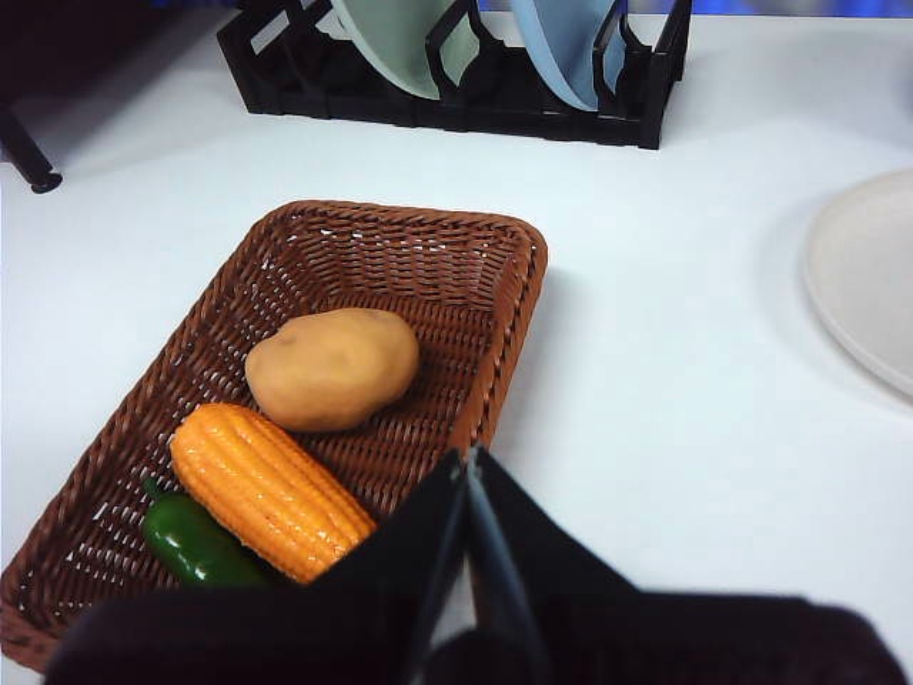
At its longest, the tan potato seen at (334, 367) measures roughly 9 centimeters.
In terms of distance to the camera, between the tan potato seen at (334, 367) and the reddish-brown woven wicker basket seen at (461, 274) the larger belongs to the reddish-brown woven wicker basket.
A grasp on the tan potato seen at (334, 367) requires a jaw opening of about 6 centimeters.
